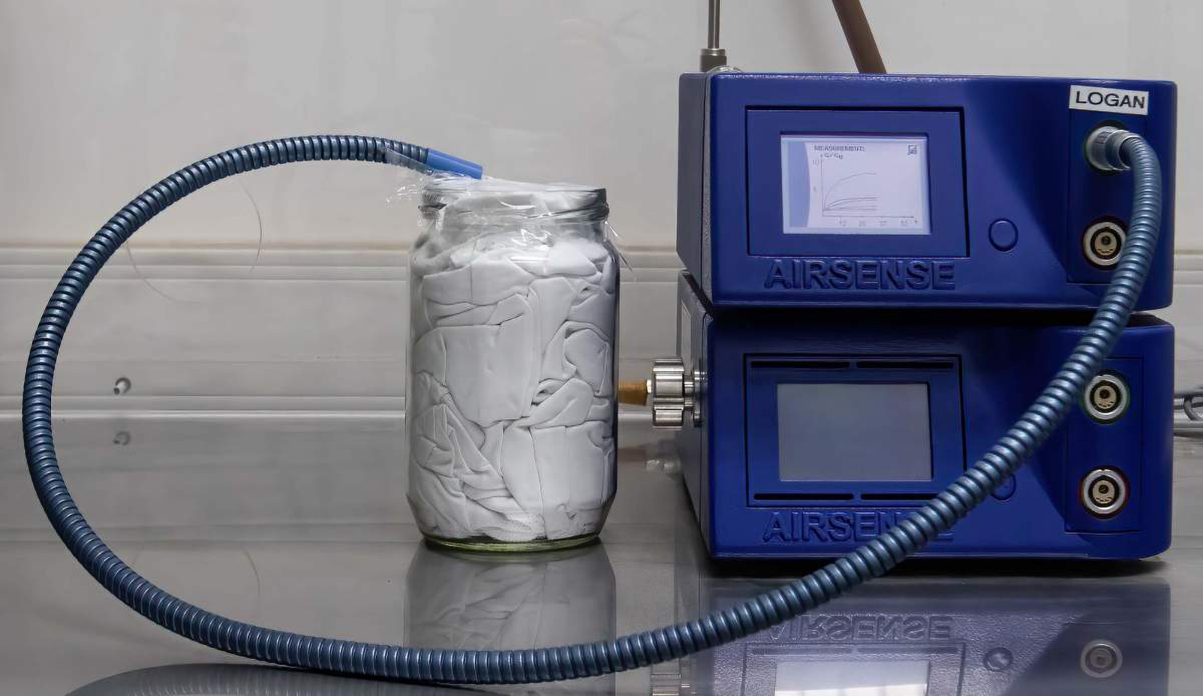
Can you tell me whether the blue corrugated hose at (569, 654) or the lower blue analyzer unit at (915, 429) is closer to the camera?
The blue corrugated hose.

